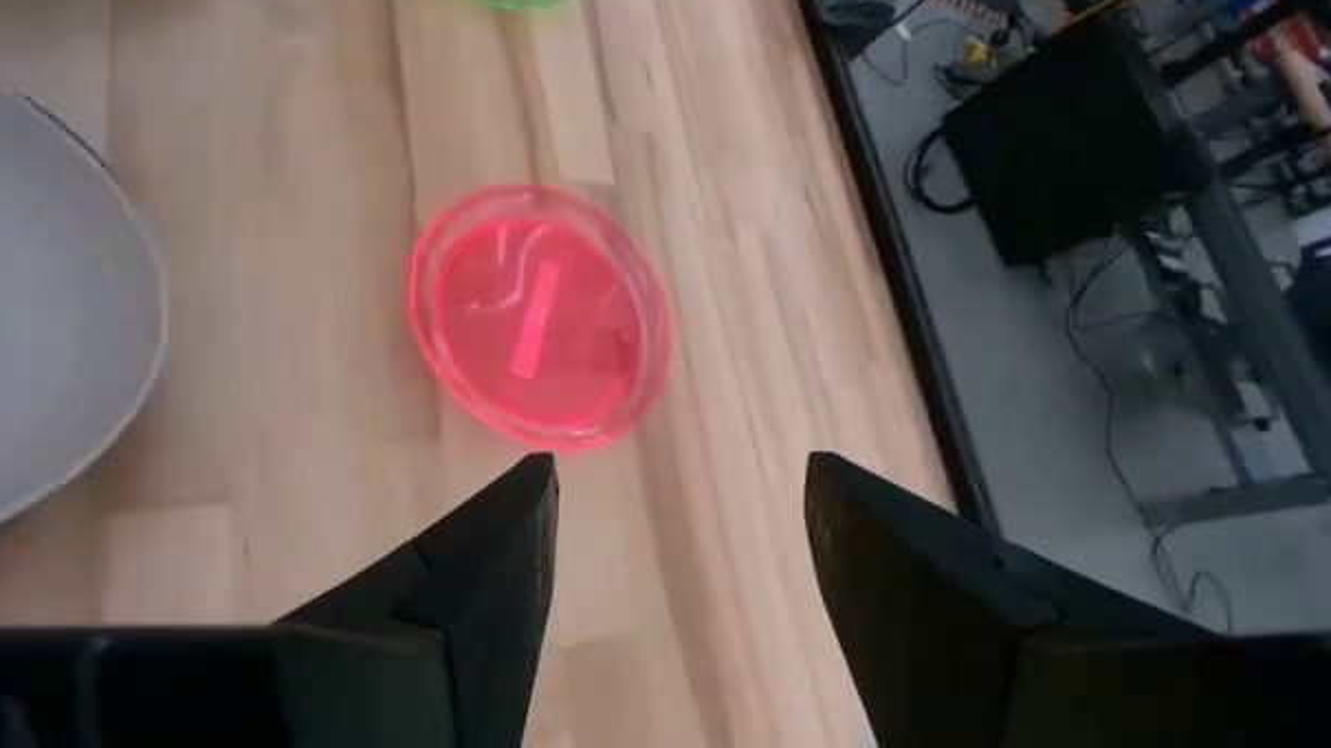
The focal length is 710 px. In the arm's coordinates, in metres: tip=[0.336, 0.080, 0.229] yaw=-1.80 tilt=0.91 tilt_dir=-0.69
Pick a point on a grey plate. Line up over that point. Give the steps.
Grey plate: pixel (45, 284)
Spot straight below the gripper: (369, 605)
Gap right in the image ≈ -0.142 m
Gap up in the image ≈ 0.111 m
Image right, in the arm's axes = (cos(yaw), sin(yaw)) = (cos(-1.80), sin(-1.80)) = (-0.227, -0.974)
Image up, in the arm's axes = (-sin(yaw), cos(yaw)) = (0.974, -0.227)
Move = gap right * image right + gap up * image up = -0.142 * (-0.227, -0.974) + 0.111 * (0.974, -0.227) = (0.140, 0.113) m
Target = tip + move = (0.336, 0.080) + (0.140, 0.113) = (0.476, 0.193) m
Length of the move = sqrt(0.140^2 + 0.113^2) = 0.180 m
Lined up already (within 0.02 m)? 0.180 >= 0.02, so no
